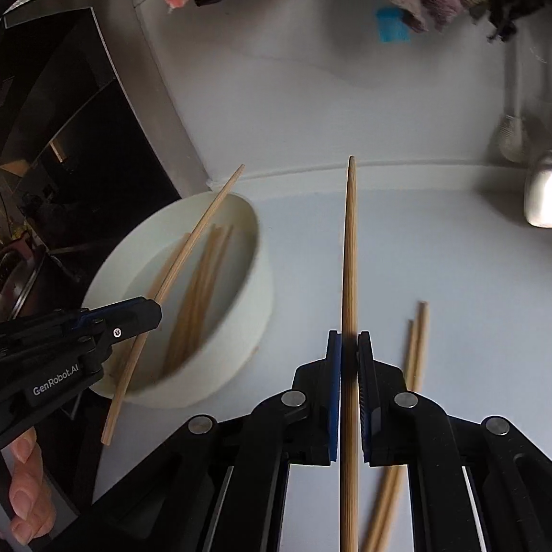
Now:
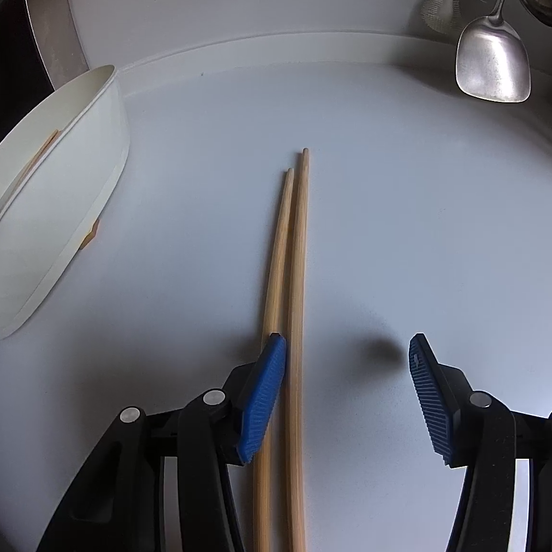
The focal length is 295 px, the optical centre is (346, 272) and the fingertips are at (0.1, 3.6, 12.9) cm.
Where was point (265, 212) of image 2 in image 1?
[397, 354]
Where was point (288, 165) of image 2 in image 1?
[412, 315]
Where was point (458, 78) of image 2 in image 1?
[526, 212]
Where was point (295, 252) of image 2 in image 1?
[416, 380]
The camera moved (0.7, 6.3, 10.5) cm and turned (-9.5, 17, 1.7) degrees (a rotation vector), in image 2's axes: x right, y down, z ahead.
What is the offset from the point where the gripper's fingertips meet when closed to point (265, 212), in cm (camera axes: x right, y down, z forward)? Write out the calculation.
Same point in image 1: (397, 354)
Lens distortion: too large to triangulate
Estimated depth: about 16.3 cm
Right of the camera: about -4.7 cm
Down from the camera: about -3.5 cm
From the fingertips = (right, down, depth) - fingertips = (-4.7, -3.5, 16.3) - (0.1, 3.6, 12.9) = (-4.8, -7.1, 3.4) cm
Between the fingers? no
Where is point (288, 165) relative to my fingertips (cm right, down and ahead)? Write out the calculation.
Same point in image 1: (412, 315)
Lens distortion: too large to triangulate
Estimated depth: about 18.3 cm
Right of the camera: about -3.9 cm
Down from the camera: about -7.1 cm
From the fingertips = (right, down, depth) - fingertips = (-3.9, -7.1, 18.3) - (0.1, 3.6, 12.9) = (-4.0, -10.7, 5.4) cm
Between the fingers? no
